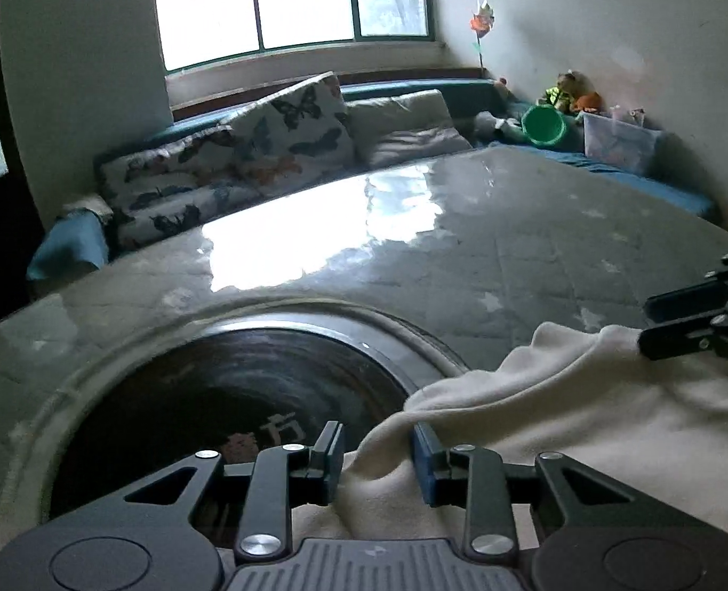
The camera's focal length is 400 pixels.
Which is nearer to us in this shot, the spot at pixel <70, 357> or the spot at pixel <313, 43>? the spot at pixel <70, 357>
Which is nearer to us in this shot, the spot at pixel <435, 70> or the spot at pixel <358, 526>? the spot at pixel <358, 526>
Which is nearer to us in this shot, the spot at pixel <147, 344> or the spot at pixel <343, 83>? the spot at pixel <147, 344>
